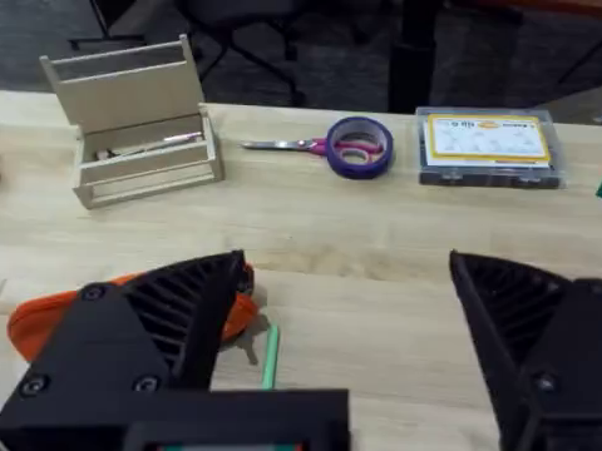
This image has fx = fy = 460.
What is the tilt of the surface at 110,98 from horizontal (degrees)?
79
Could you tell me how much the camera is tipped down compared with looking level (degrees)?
51
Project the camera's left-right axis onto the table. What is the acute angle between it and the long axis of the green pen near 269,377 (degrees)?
85
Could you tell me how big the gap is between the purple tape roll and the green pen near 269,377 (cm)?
23.4
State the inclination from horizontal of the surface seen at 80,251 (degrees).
0
